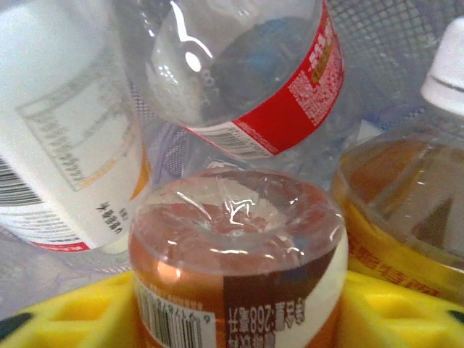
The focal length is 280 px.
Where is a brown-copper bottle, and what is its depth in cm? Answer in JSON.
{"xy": [232, 239], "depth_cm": 6.7}
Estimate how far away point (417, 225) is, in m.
0.07
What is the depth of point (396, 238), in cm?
7.3
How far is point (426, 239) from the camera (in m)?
0.07
